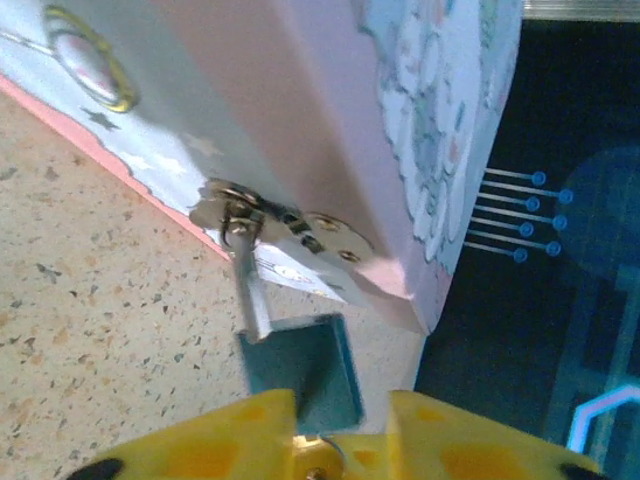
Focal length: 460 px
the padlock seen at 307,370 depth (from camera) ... 94 mm
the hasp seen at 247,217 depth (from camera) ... 91 mm
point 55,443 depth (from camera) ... 117 mm
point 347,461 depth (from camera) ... 105 mm
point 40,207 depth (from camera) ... 101 mm
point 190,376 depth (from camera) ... 162 mm
